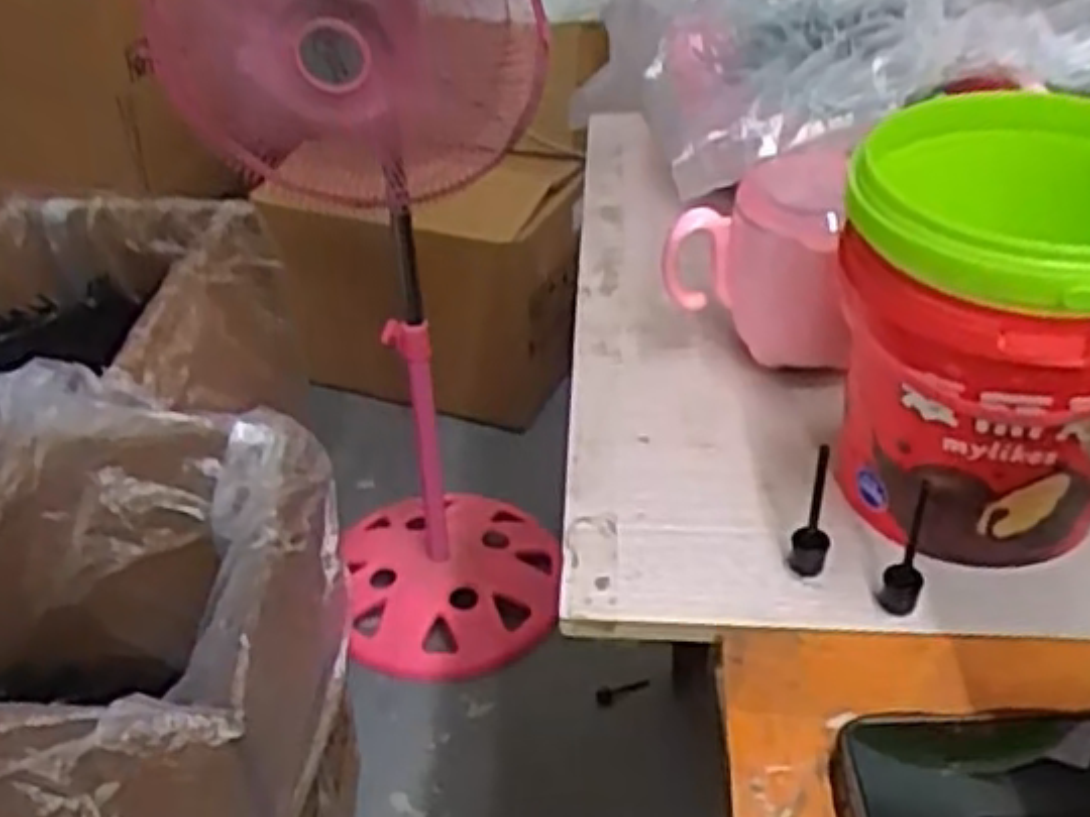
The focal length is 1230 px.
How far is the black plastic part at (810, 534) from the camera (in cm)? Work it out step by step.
Endpoints: (829, 445), (791, 571)
Actual size ≈ 5.2 cm
Apparent size = √((829 - 791)² + (571 - 445)²) = 132 px
Distance from the camera = focal length · actual size / apparent size = 1230 · 5.2 / 132 = 48.5 cm
